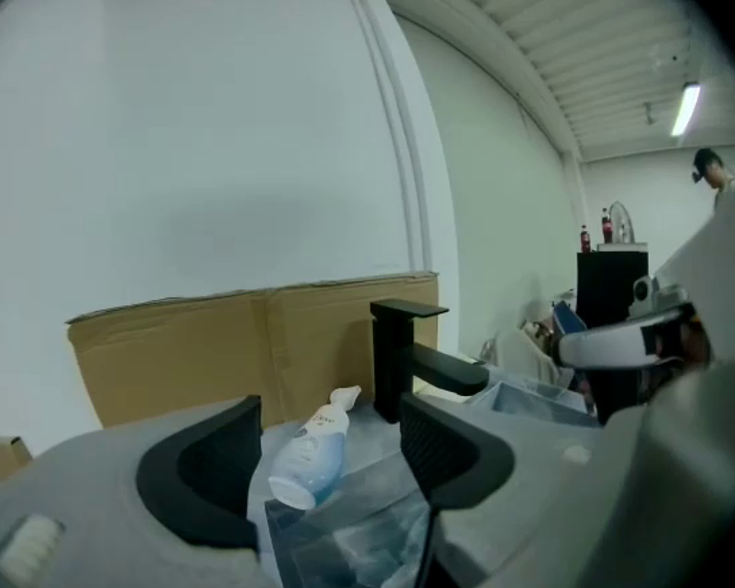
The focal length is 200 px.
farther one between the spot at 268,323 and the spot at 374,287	the spot at 374,287
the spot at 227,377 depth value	21.7 cm
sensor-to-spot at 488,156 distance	95.1 cm
